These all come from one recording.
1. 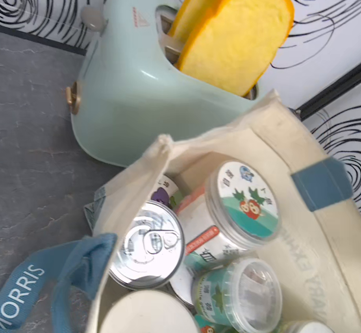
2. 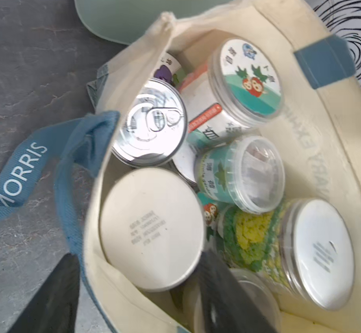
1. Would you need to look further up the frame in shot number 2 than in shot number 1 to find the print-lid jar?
yes
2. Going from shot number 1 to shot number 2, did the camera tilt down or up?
down
